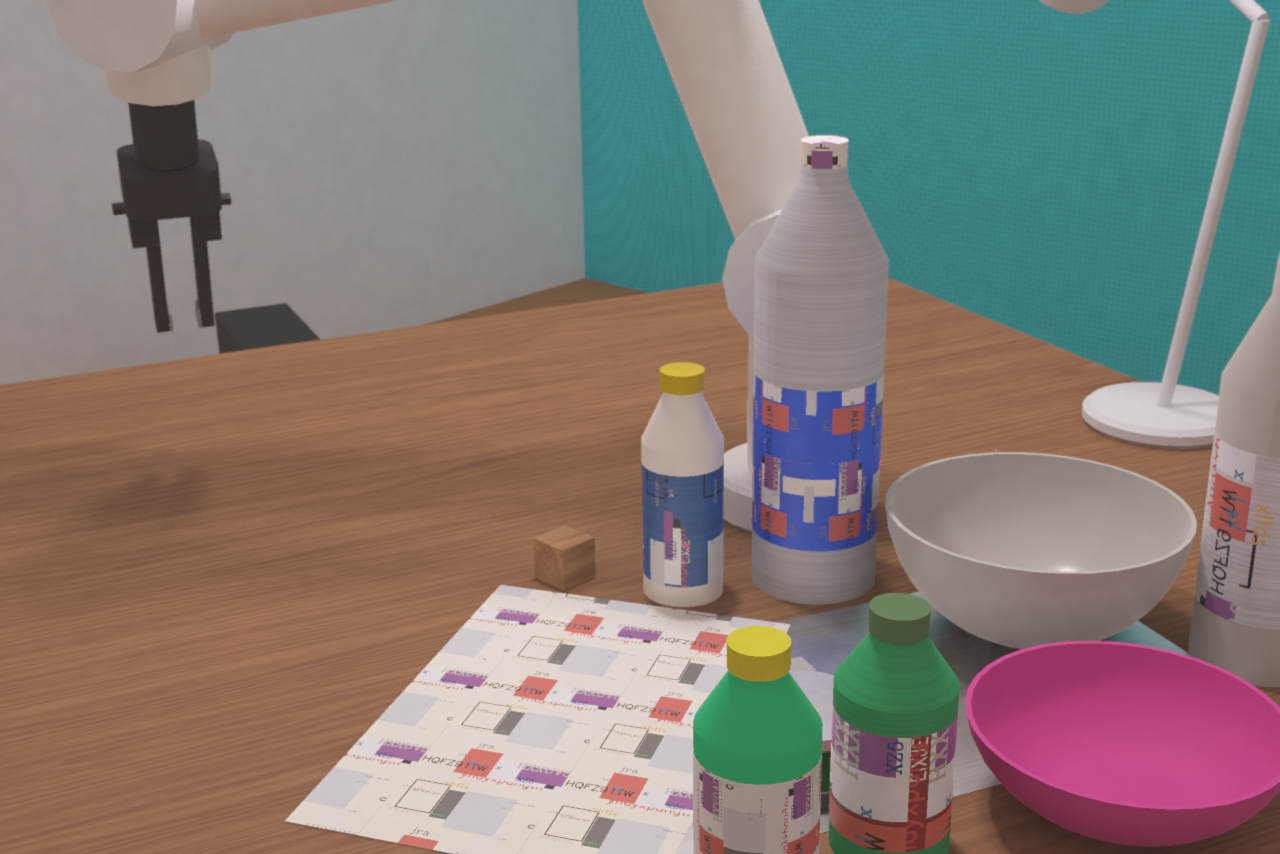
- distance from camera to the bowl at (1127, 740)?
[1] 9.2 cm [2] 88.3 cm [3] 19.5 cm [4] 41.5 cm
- 2
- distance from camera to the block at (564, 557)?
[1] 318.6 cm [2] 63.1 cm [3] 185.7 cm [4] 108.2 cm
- 4
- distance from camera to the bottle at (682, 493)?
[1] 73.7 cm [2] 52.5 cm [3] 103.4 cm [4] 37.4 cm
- 3
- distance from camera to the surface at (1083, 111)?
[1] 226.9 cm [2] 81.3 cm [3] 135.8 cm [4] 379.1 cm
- 4
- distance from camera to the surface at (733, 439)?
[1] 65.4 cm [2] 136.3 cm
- 2
